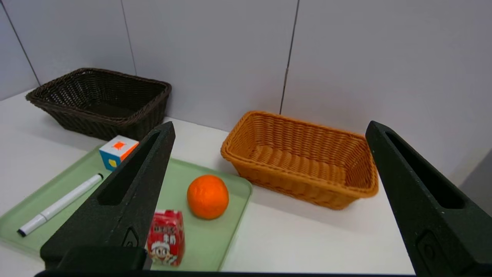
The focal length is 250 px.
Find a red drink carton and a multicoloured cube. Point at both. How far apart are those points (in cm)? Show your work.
Red drink carton: pixel (166, 232), depth ≈ 33.7 cm
Multicoloured cube: pixel (115, 150), depth ≈ 49.2 cm
Gap across the image ≈ 18.4 cm
Depth gap = 49.2 - 33.7 = 15.5 cm
Straight-line distance = √(gap across the image² + depth gap²) = √(18.4² + 15.5²) = 24.1 cm
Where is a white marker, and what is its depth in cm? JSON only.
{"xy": [40, 219], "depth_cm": 40.9}
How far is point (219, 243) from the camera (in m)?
0.410
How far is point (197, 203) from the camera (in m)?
0.407
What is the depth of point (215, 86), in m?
0.606
